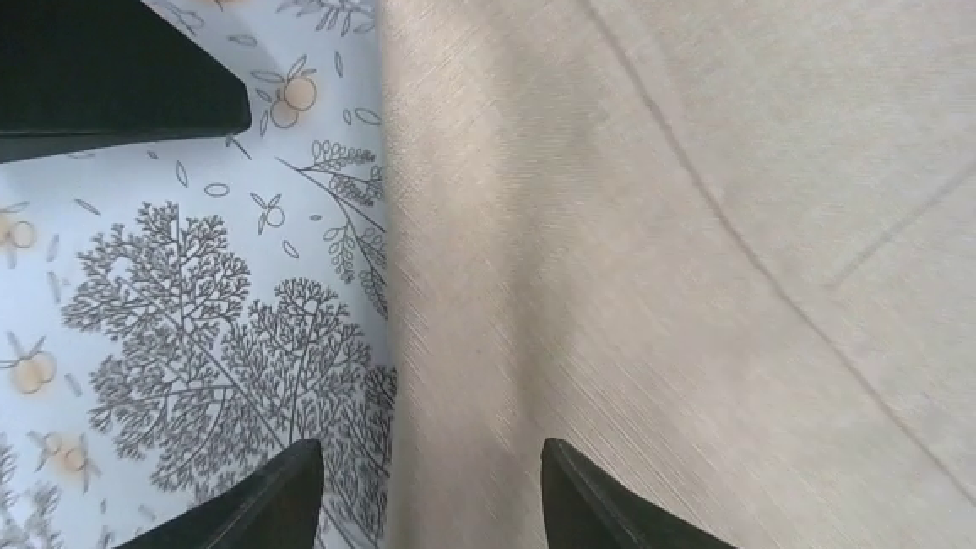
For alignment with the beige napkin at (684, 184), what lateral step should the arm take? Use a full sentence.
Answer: The off-center distance of the beige napkin at (684, 184) from the gripper centerline is 6.7cm right.
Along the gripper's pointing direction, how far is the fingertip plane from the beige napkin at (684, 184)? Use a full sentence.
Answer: Counting only the direction the gripper points, the beige napkin at (684, 184) is ahead of the jaw tips by 6.9cm.
